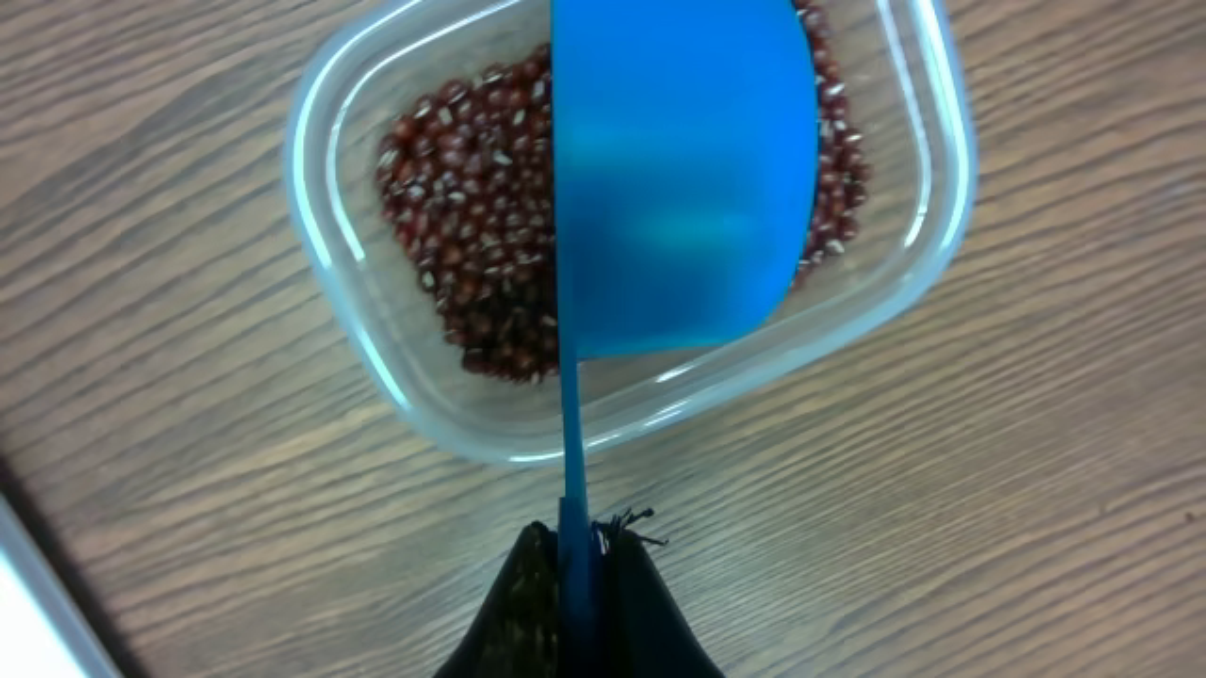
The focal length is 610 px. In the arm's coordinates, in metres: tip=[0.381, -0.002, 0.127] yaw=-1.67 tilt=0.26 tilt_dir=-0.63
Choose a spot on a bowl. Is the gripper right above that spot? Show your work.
Bowl: pixel (424, 40)
Going straight down, the gripper lands at: (565, 422)
Offset right in the picture ≈ -0.030 m
Offset up in the picture ≈ 0.090 m
Picture right, in the arm's axes = (cos(yaw), sin(yaw)) = (cos(-1.67), sin(-1.67)) = (-0.099, -0.995)
Picture up, in the arm's axes = (-sin(yaw), cos(yaw)) = (0.995, -0.099)
Move = offset right × picture right + offset up × picture up = -0.030 × (-0.099, -0.995) + 0.090 × (0.995, -0.099) = (0.093, 0.021) m
New position = tip + move = (0.381, -0.002) + (0.093, 0.021) = (0.474, 0.019) m
Distance to move = √(0.093² + 0.021²) = 0.095 m
Lined up (within 0.02 m)? 0.095 ≥ 0.02, so no
